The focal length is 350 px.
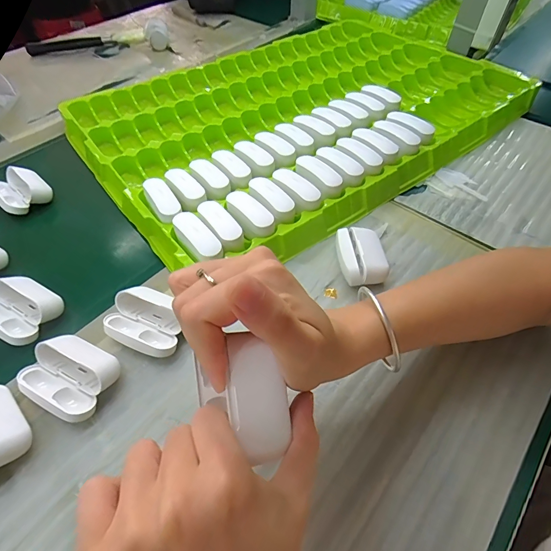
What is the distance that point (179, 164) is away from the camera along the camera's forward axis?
47.1 centimetres

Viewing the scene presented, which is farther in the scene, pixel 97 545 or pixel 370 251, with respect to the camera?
pixel 370 251

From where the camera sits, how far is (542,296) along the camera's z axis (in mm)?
251

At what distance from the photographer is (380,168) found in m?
0.395

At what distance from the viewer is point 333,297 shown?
1.083ft

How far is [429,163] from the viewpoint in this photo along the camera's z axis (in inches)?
17.01

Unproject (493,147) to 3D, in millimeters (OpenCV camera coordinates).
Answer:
(306, -180, 498)

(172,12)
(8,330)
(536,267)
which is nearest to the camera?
(536,267)

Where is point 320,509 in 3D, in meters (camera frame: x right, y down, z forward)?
(0.029, 0.151, 0.224)

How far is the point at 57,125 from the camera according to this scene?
20.14 inches

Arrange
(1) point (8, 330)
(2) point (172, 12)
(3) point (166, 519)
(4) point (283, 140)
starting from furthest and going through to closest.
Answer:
1. (2) point (172, 12)
2. (4) point (283, 140)
3. (1) point (8, 330)
4. (3) point (166, 519)

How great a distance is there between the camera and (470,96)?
1.744 ft

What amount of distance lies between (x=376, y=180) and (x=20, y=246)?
1.309 feet

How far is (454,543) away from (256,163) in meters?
0.373

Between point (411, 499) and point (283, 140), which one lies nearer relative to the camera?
point (411, 499)

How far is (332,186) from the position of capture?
0.372 metres

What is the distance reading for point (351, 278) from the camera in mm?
326

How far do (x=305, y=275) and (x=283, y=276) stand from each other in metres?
0.183

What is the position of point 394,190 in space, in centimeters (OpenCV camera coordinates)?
(14.0, -9.9, 41.3)

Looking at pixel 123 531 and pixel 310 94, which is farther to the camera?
pixel 310 94

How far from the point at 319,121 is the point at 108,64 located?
17.81 inches

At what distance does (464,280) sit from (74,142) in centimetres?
50.7

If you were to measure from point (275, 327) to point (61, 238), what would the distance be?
0.359 metres
